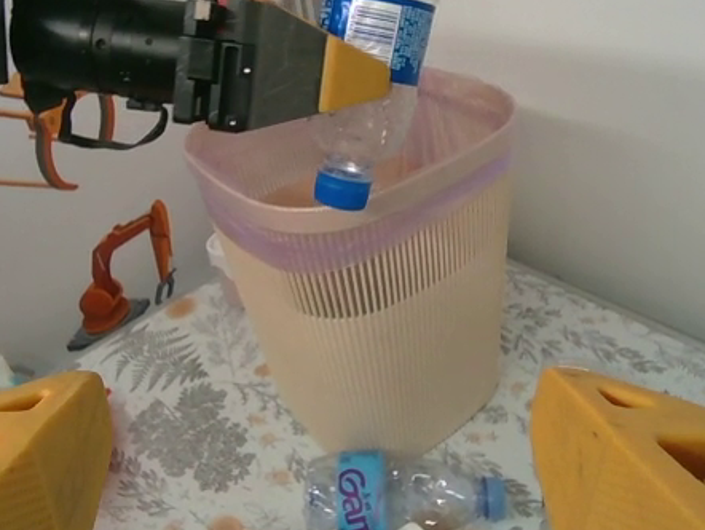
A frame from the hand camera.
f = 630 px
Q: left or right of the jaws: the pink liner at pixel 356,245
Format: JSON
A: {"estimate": "right"}
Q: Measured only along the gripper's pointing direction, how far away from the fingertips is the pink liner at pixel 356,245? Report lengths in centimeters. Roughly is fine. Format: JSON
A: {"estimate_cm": 30}
